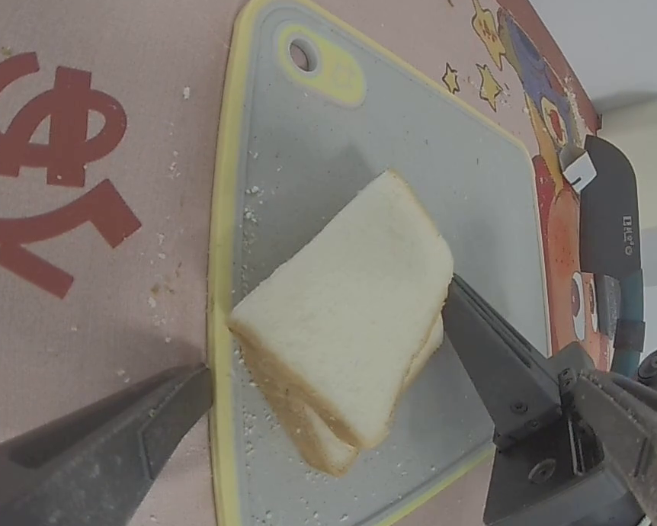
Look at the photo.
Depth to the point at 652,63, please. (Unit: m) 0.460m
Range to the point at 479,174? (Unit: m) 0.216m
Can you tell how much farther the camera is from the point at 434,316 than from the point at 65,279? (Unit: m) 0.046m
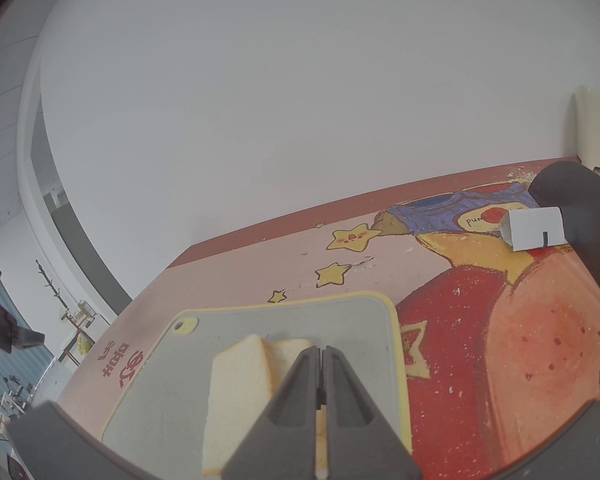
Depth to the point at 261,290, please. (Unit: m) 0.208m
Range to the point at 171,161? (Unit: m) 0.425m
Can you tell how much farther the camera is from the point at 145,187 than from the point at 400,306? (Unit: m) 0.370m
